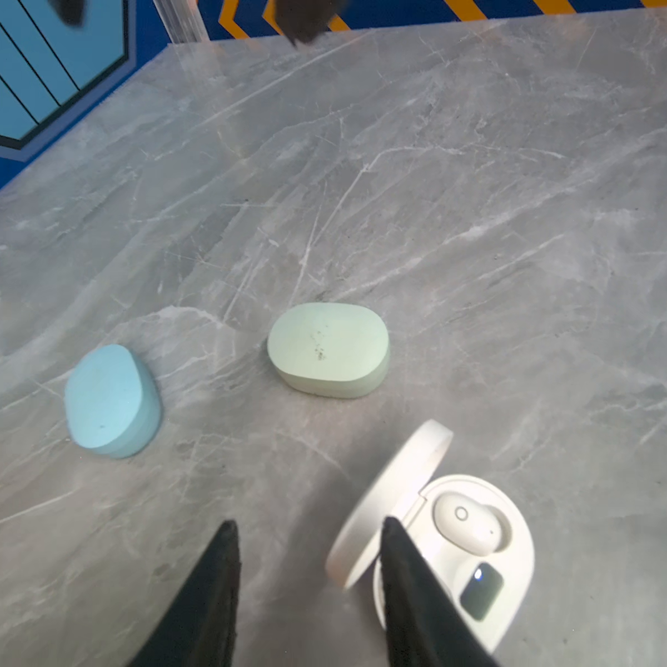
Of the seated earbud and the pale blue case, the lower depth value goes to the seated earbud.
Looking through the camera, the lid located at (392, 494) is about 0.12 meters away.
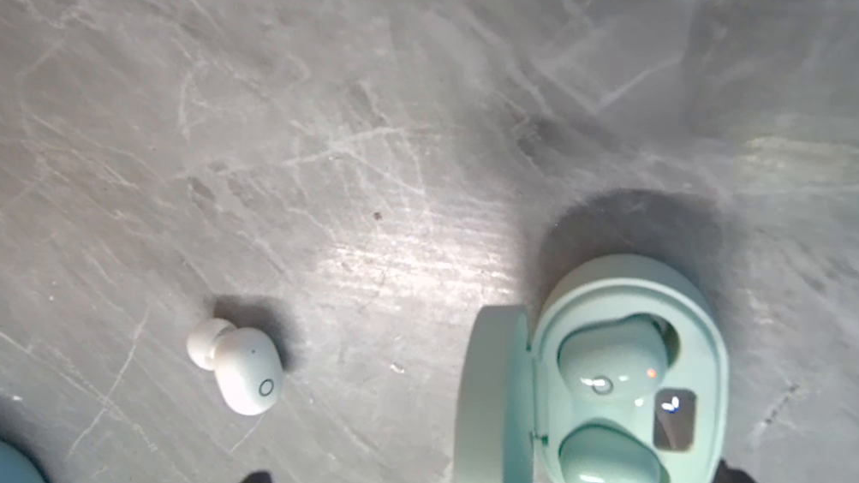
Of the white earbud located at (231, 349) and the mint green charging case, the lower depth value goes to the mint green charging case.
